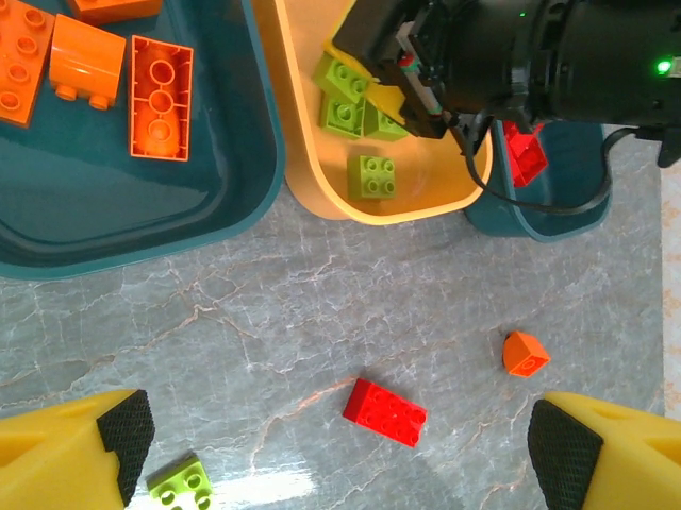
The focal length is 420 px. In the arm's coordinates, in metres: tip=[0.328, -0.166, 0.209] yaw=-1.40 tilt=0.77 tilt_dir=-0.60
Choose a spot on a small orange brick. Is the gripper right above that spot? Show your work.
Small orange brick: at (526, 353)
Going straight down, the gripper lands at: (168, 333)
Error right in the picture ≈ 0.316 m
Error up in the picture ≈ -0.039 m
Picture right, in the arm's axes = (cos(yaw), sin(yaw)) = (cos(-1.40), sin(-1.40)) = (0.170, -0.985)
Picture up, in the arm's axes = (-sin(yaw), cos(yaw)) = (0.985, 0.170)
Move = error right × picture right + error up × picture up = 0.316 × (0.170, -0.985) + (-0.039) × (0.985, 0.170) = (0.015, -0.318) m
New position = tip + move = (0.328, -0.166) + (0.015, -0.318) = (0.343, -0.484) m
Distance to move = √(0.015² + (-0.318)²) = 0.318 m
Lined up (within 0.02 m)? 0.318 ≥ 0.02, so no
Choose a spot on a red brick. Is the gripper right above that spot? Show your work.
Red brick: at (385, 411)
Going straight down, the gripper lands at: (168, 333)
Error right in the picture ≈ 0.154 m
Error up in the picture ≈ -0.068 m
Picture right, in the arm's axes = (cos(yaw), sin(yaw)) = (cos(-1.40), sin(-1.40)) = (0.170, -0.985)
Picture up, in the arm's axes = (-sin(yaw), cos(yaw)) = (0.985, 0.170)
Move = error right × picture right + error up × picture up = 0.154 × (0.170, -0.985) + (-0.068) × (0.985, 0.170) = (-0.041, -0.163) m
New position = tip + move = (0.328, -0.166) + (-0.041, -0.163) = (0.287, -0.329) m
Distance to move = √((-0.041)² + (-0.163)²) = 0.168 m
Lined up (within 0.02 m)? 0.168 ≥ 0.02, so no
